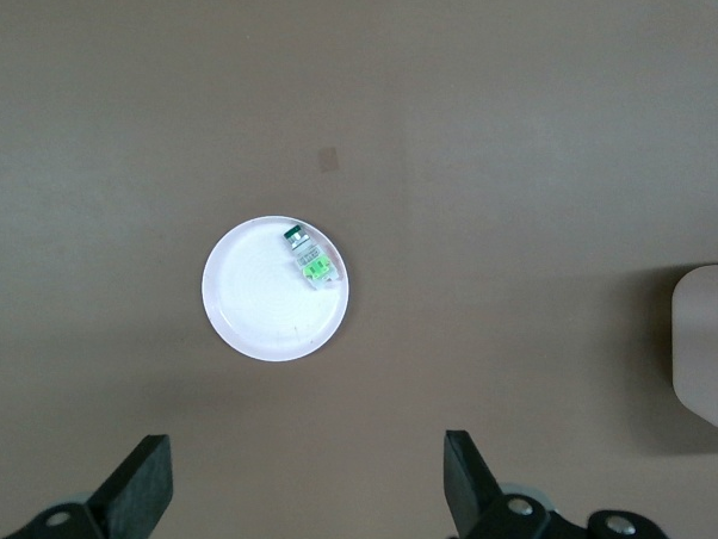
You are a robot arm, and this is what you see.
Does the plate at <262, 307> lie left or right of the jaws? left
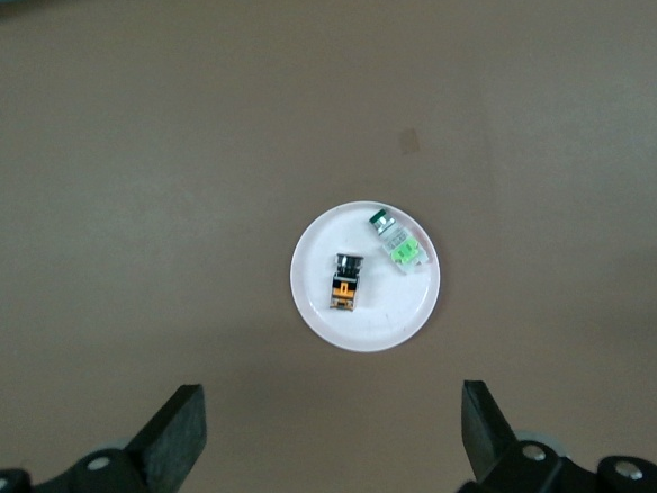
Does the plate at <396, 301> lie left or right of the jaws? right
